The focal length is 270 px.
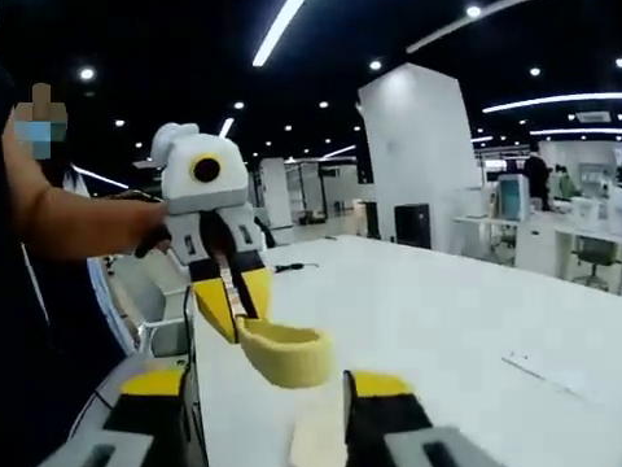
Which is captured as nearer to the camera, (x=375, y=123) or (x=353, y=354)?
(x=353, y=354)

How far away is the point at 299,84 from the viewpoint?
133.31 inches

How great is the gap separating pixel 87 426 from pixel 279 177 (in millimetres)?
5685

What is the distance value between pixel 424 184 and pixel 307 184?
319.7 centimetres

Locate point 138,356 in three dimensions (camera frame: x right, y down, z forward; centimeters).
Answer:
(-28.0, 20.2, 35.0)

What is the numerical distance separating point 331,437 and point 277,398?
14.1cm

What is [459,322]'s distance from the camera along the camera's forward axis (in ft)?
2.029

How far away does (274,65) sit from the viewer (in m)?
2.806

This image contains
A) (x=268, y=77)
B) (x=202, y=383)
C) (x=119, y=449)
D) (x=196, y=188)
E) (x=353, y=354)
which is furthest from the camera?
(x=268, y=77)

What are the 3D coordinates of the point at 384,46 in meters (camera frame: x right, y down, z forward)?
(0.919, -2.123, 2.502)

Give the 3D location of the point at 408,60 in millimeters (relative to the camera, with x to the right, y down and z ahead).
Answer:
(1257, -2073, 2663)

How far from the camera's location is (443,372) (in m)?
0.440

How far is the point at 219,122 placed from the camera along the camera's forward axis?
13.953 ft

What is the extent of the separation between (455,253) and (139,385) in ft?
10.859

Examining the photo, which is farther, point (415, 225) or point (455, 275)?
point (415, 225)

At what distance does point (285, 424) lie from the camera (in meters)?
0.361

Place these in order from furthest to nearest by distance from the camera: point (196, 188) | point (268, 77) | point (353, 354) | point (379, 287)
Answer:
point (268, 77)
point (379, 287)
point (353, 354)
point (196, 188)

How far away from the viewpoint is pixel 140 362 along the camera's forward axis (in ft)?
1.119

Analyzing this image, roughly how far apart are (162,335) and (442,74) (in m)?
3.949

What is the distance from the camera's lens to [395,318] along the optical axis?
699 mm

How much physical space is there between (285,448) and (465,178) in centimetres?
345.5

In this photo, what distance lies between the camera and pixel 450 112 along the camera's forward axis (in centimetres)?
284.6

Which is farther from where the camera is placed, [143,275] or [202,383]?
[143,275]
